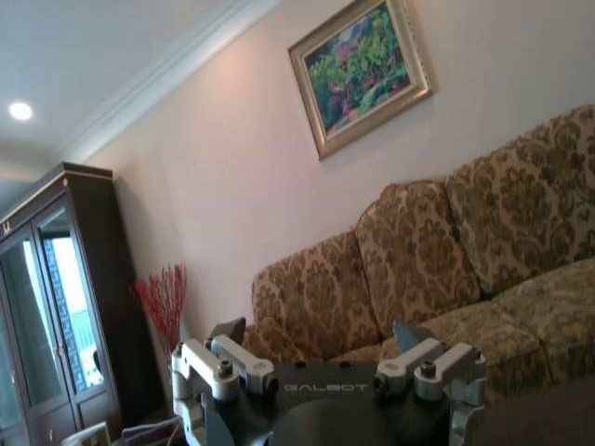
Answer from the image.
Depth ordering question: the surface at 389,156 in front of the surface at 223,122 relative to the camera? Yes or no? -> Yes.
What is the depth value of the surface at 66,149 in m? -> Approximately 2.88 m.
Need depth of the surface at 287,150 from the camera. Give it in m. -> It's 2.16 m away.
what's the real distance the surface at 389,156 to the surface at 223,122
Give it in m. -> Roughly 1.25 m in a straight line.
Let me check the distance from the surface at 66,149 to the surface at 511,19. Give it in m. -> Approximately 3.68 m.
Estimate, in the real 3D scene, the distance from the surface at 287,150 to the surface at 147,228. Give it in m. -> I get 1.35 m.
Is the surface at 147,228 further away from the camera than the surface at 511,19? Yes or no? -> Yes.
